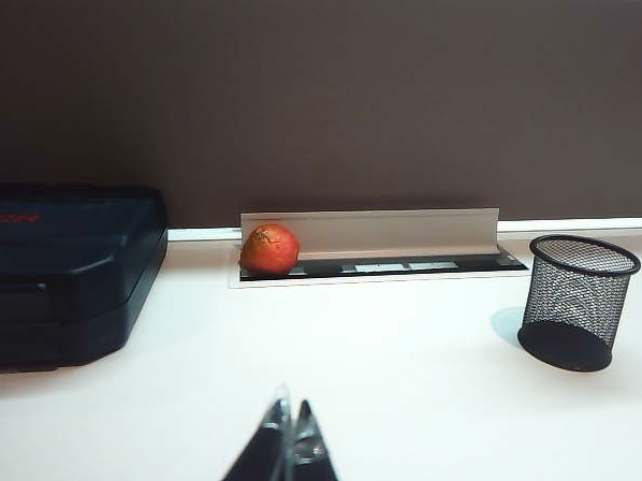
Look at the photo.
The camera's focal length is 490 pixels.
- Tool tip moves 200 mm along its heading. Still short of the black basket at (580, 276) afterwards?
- Yep.
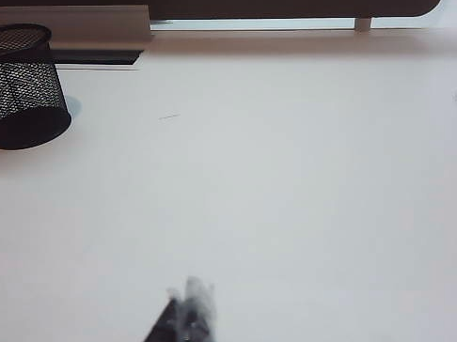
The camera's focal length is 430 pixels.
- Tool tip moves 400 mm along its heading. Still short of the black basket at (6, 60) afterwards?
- Nope.
